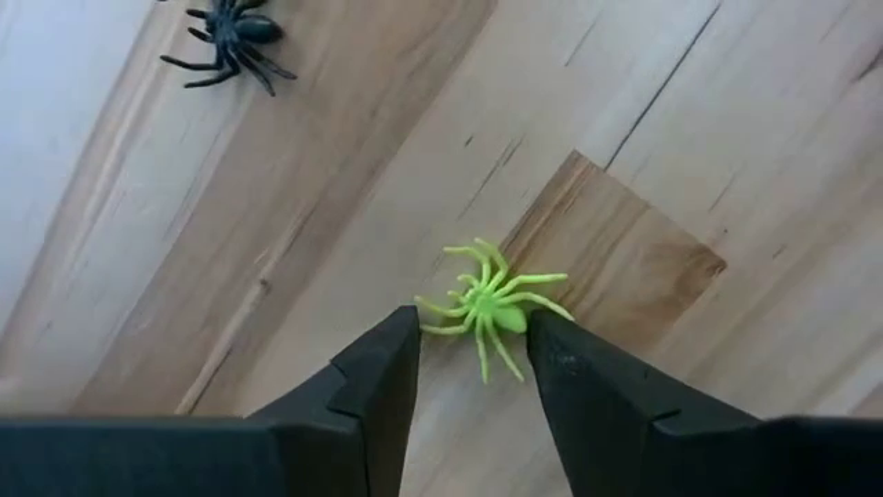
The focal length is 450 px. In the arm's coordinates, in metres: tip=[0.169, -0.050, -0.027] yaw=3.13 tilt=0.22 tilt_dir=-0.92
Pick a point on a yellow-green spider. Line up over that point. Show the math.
Yellow-green spider: at (486, 307)
Where the gripper would land: (486, 330)
Gap right in the image ≈ 0.001 m
Gap up in the image ≈ 0.009 m
Image right, in the arm's axes = (cos(yaw), sin(yaw)) = (cos(3.13), sin(3.13)) = (-1.000, 0.012)
Image up, in the arm's axes = (-sin(yaw), cos(yaw)) = (-0.012, -1.000)
Move = gap right · image right + gap up · image up = 0.001 · (-1.000, 0.012) + 0.009 · (-0.012, -1.000) = (-0.001, -0.009) m
Goal = tip + move = (0.169, -0.050) + (-0.001, -0.009) = (0.168, -0.059) m
Distance to move = √((-0.001)² + (-0.009)²) = 0.009 m
Already lined up (within 0.02 m)? 0.009 < 0.02, so yes
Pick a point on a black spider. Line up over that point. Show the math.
Black spider: at (229, 39)
Where the gripper would land: (486, 330)
Gap right in the image ≈ -0.053 m
Gap up in the image ≈ 0.066 m
Image right, in the arm's axes = (cos(yaw), sin(yaw)) = (cos(3.13), sin(3.13)) = (-1.000, 0.012)
Image up, in the arm's axes = (-sin(yaw), cos(yaw)) = (-0.012, -1.000)
Move = gap right · image right + gap up · image up = -0.053 · (-1.000, 0.012) + 0.066 · (-0.012, -1.000) = (0.052, -0.067) m
Goal = tip + move = (0.169, -0.050) + (0.052, -0.067) = (0.221, -0.117) m
Distance to move = √(0.052² + (-0.067)²) = 0.085 m
Already lined up (within 0.02 m)? 0.085 ≥ 0.02, so no
